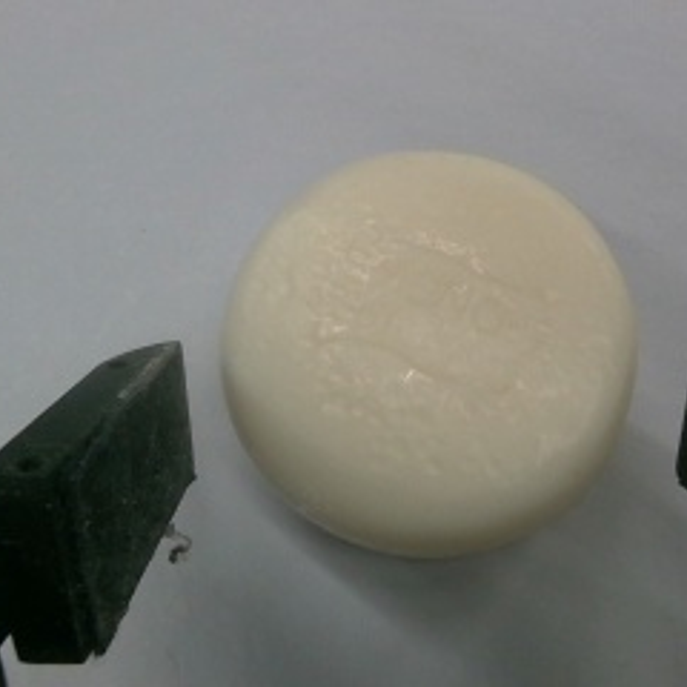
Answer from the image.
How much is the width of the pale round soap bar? 6.0 cm
